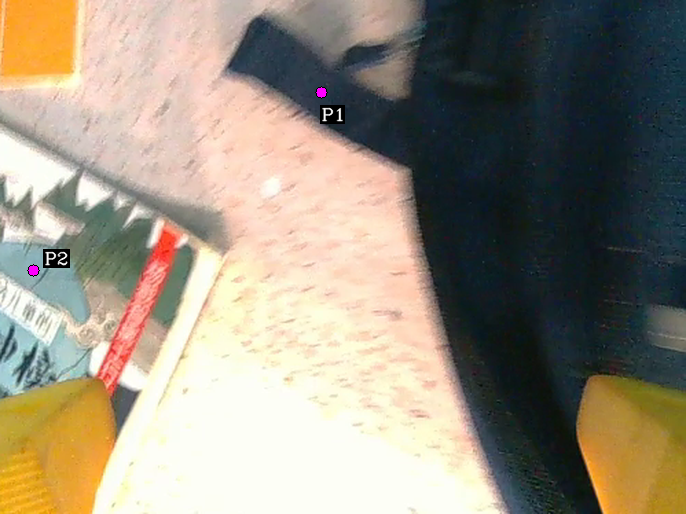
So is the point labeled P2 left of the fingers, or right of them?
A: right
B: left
B
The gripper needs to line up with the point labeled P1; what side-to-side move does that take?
left: 0.7 centimetres
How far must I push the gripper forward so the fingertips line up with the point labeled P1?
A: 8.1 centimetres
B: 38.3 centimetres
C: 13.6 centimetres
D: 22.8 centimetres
C
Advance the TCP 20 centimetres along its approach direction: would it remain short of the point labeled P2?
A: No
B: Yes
A
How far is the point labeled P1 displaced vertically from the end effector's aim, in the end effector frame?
up: 2.0 centimetres
